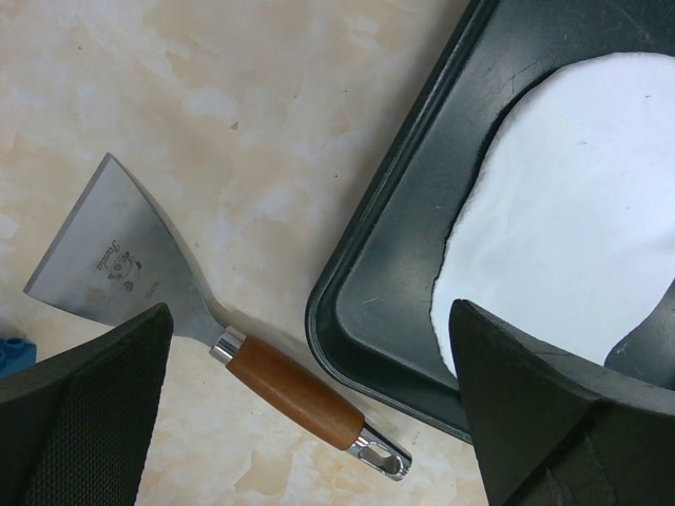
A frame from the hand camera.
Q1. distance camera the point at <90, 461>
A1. 9 centimetres.

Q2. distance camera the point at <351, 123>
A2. 22 centimetres.

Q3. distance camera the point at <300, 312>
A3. 25 centimetres.

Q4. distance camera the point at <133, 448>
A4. 11 centimetres.

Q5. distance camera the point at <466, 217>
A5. 24 centimetres.

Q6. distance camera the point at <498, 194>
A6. 23 centimetres.

